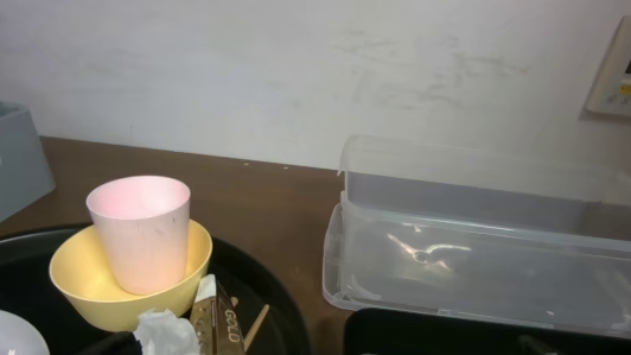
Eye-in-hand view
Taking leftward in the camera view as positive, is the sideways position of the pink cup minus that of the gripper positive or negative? Positive.
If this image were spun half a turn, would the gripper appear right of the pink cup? No.
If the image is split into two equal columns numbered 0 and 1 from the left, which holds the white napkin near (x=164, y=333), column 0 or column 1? Column 0.
